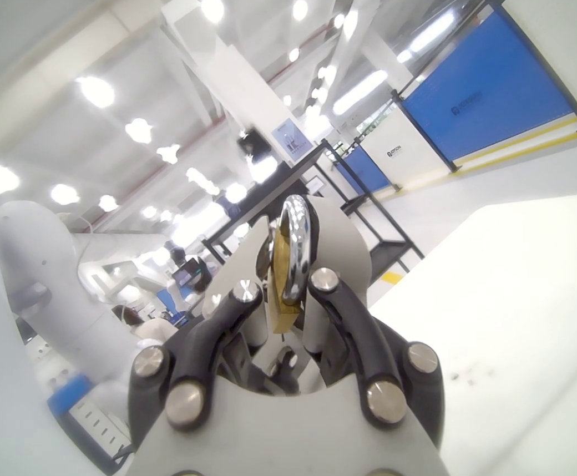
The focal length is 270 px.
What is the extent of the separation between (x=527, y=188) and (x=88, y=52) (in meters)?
4.892

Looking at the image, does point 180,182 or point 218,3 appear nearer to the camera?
point 218,3

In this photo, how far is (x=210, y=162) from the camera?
6216 millimetres

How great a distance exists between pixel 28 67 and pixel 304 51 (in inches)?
189.30

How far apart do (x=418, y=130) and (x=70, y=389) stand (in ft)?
14.699

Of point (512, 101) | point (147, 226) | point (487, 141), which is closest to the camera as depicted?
point (512, 101)

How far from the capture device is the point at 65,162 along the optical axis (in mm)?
4379

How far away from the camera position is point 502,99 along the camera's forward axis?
209.5cm

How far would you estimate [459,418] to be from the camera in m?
0.302

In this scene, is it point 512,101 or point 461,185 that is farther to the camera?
point 461,185

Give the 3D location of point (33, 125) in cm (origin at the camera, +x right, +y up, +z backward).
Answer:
(-362.4, 157.7, -353.0)

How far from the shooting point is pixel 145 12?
314.8 cm

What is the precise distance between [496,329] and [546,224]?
23.3cm

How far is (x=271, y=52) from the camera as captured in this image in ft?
16.476

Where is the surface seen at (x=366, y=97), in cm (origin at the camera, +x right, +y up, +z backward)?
(183.9, 333.2, -609.7)

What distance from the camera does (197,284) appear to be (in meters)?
2.469

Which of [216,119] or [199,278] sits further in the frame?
[216,119]

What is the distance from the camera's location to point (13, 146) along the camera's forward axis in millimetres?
3548

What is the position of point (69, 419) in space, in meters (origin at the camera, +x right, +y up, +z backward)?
(-1.800, -1.497, -2.143)

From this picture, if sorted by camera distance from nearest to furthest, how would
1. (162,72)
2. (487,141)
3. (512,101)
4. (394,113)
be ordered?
(512,101), (487,141), (394,113), (162,72)

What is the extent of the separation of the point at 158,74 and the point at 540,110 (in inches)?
195.38

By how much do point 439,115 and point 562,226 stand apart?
118.82 inches

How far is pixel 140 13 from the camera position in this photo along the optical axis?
3.142m
